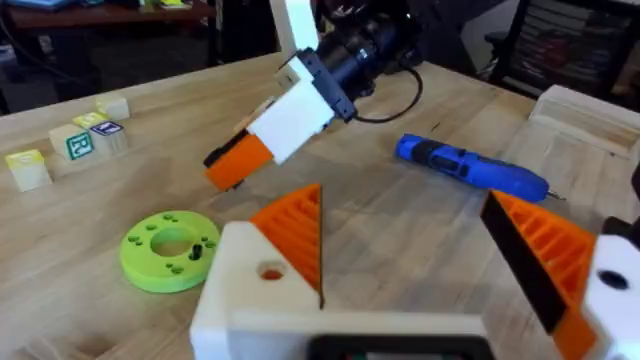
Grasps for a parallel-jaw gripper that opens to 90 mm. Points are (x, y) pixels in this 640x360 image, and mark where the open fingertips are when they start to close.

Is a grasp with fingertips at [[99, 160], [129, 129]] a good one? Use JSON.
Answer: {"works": true}

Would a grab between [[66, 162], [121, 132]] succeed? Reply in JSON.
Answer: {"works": true}

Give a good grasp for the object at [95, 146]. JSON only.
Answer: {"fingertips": [[49, 150], [128, 138]]}

